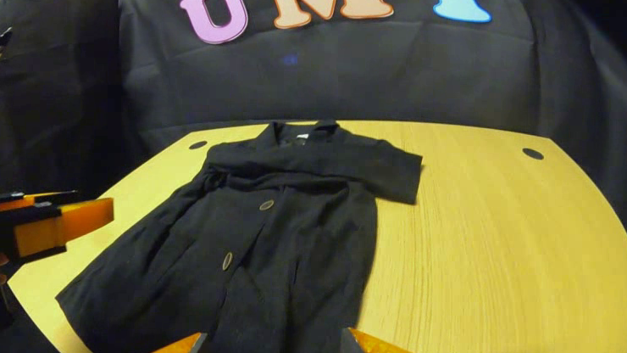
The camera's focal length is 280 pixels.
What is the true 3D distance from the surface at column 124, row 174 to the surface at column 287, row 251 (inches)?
The straight-line distance between the surface at column 124, row 174 and the surface at column 287, row 251 is 43.4 inches.
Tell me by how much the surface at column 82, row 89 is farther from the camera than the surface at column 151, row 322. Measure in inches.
Relative to the camera, the surface at column 82, row 89 is deeper than the surface at column 151, row 322 by 22.1 inches.
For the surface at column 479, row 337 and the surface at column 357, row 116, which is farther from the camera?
As for the surface at column 479, row 337 and the surface at column 357, row 116, the farther away is the surface at column 357, row 116.
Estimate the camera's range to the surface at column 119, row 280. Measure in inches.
Measured from the camera, the surface at column 119, row 280 is 9.1 inches away.
